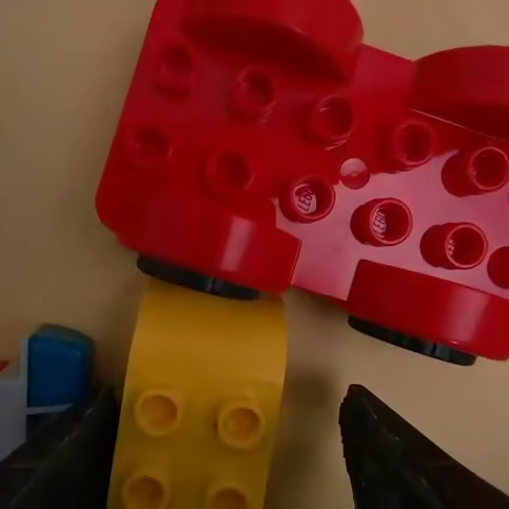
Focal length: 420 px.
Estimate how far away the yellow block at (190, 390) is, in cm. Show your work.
Physical size ≈ 3.0 cm
Endpoints: (124, 382), (280, 402)
Size in the image = √((280 − 124)² + (402 − 382)²) = 157 px
Depth = focal length × physical size ÷ size in the image = 420 × 3.0 ÷ 157 = 8.0 cm
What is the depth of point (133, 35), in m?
0.101
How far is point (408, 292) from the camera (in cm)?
7.8
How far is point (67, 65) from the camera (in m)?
0.101
